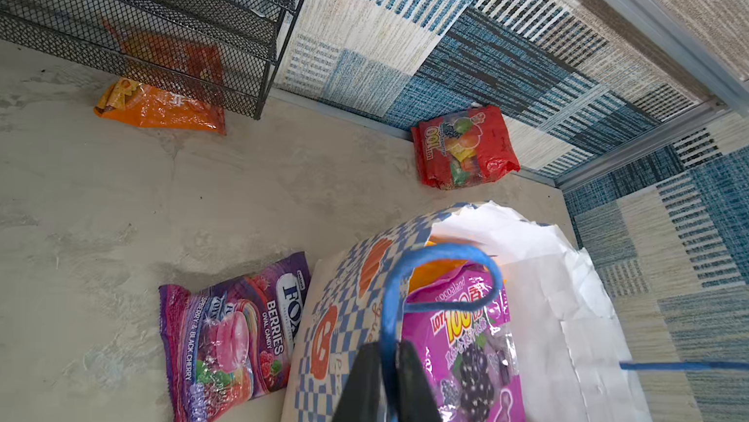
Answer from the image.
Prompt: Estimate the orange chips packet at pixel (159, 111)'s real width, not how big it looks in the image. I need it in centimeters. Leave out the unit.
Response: 4.5

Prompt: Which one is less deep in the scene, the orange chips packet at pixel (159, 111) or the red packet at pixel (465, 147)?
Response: orange chips packet

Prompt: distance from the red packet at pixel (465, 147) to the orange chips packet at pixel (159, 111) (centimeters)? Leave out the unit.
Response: 46.0

